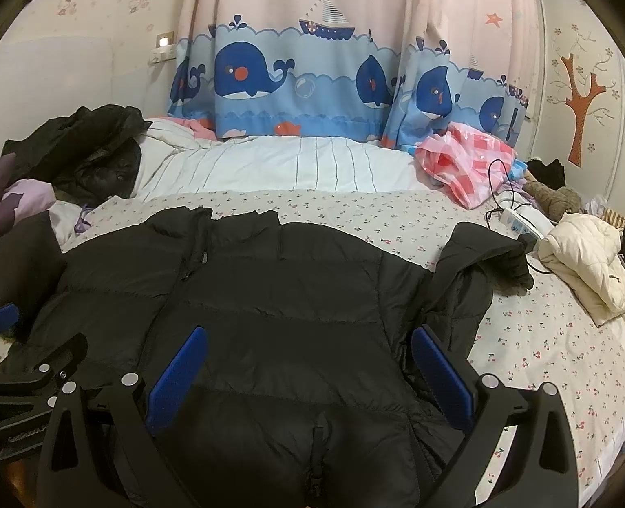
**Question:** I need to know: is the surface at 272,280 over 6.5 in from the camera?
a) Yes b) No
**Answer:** a

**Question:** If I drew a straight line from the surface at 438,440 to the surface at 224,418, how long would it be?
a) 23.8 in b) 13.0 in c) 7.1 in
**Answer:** c

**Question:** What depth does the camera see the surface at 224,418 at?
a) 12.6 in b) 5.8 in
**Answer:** b

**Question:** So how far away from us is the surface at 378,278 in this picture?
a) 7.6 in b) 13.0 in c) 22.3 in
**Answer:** b

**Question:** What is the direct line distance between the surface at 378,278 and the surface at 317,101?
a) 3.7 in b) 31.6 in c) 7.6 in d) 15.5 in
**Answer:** b

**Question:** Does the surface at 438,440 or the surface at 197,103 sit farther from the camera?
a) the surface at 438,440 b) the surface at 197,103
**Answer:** b

